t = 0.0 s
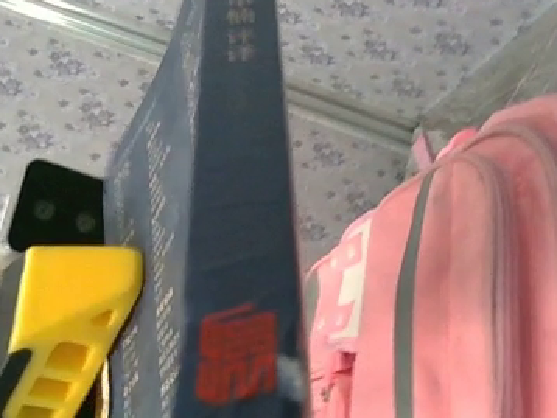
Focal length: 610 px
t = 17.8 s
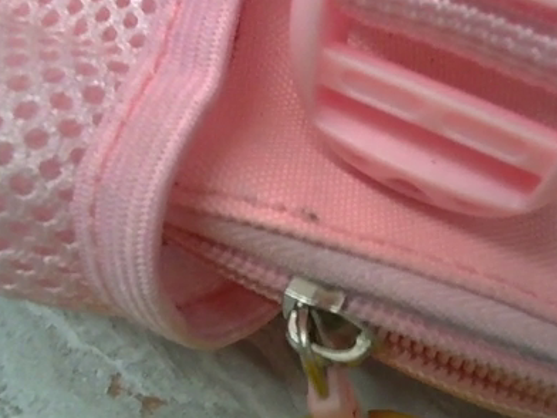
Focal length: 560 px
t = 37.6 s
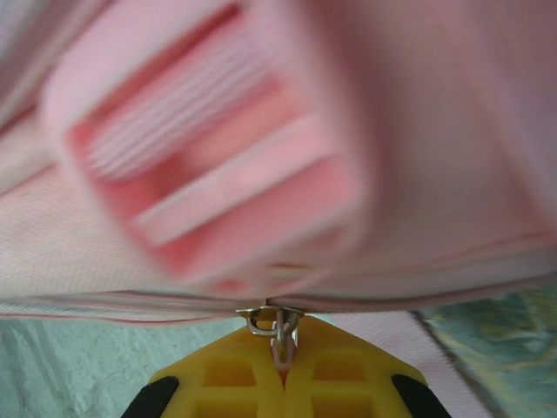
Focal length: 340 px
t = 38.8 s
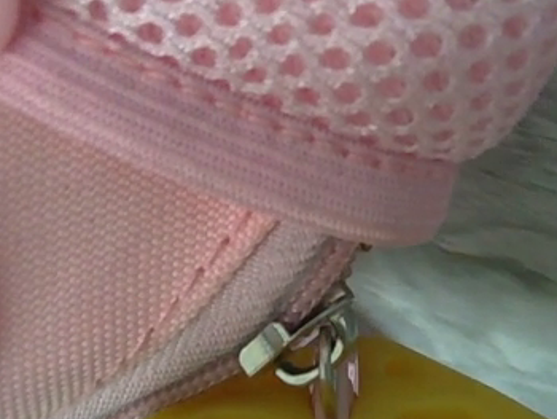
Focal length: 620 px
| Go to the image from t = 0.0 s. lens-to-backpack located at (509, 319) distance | 30.5 centimeters |
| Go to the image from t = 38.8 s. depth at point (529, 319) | 11.4 centimeters |
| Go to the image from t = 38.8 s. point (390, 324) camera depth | 12.8 centimeters |
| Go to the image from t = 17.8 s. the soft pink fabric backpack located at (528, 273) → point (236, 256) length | 3.2 centimeters |
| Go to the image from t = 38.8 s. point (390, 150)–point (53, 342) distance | 4.1 centimeters |
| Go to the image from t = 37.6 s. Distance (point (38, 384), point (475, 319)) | 27.6 centimeters |
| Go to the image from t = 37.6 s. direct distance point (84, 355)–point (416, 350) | 19.6 centimeters |
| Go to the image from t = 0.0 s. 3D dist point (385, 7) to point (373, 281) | 35.9 centimeters |
